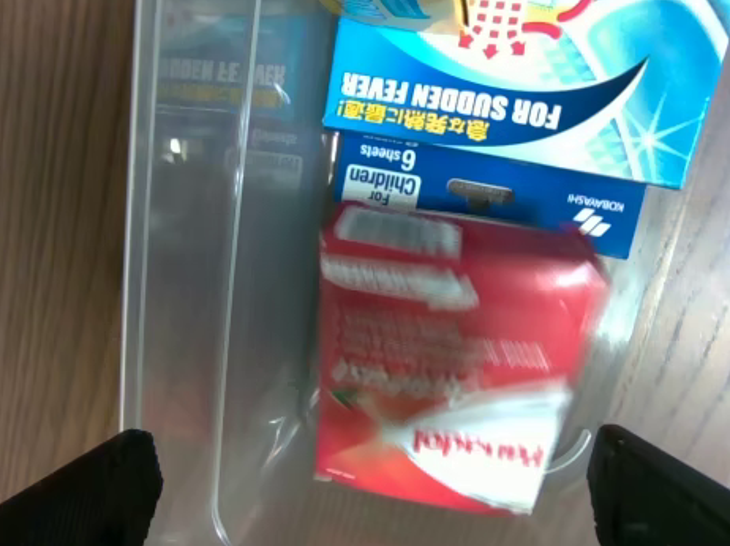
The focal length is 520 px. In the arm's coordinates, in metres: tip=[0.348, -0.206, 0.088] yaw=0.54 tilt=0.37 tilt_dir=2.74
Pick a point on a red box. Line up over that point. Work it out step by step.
Red box: at (463, 297)
Where the gripper would land: (394, 373)
Error right in the image ≈ 0.017 m
Error up in the image ≈ 0.022 m
Image right, in the arm's axes = (cos(yaw), sin(yaw)) = (cos(0.54), sin(0.54)) = (0.858, 0.514)
Image up, in the arm's axes = (-sin(yaw), cos(yaw)) = (-0.514, 0.858)
Move = error right × image right + error up × image up = 0.017 × (0.858, 0.514) + 0.022 × (-0.514, 0.858) = (0.003, 0.028) m
Target = tip + move = (0.348, -0.206) + (0.003, 0.028) = (0.351, -0.178) m
Length of the move = √(0.003² + 0.028²) = 0.028 m
Lined up already (within 0.02 m)? 0.028 ≥ 0.02, so no
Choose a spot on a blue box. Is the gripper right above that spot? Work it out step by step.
Blue box: at (569, 87)
Where the gripper would land: (394, 373)
Error right in the image ≈ 0.042 m
Error up in the image ≈ 0.076 m
Image right, in the arm's axes = (cos(yaw), sin(yaw)) = (cos(0.54), sin(0.54)) = (0.858, 0.514)
Image up, in the arm's axes = (-sin(yaw), cos(yaw)) = (-0.514, 0.858)
Move = error right × image right + error up × image up = 0.042 × (0.858, 0.514) + 0.076 × (-0.514, 0.858) = (-0.003, 0.087) m
Target = tip + move = (0.348, -0.206) + (-0.003, 0.087) = (0.345, -0.119) m
Length of the move = √((-0.003)² + 0.087²) = 0.087 m
Lined up (within 0.02 m)? 0.087 ≥ 0.02, so no
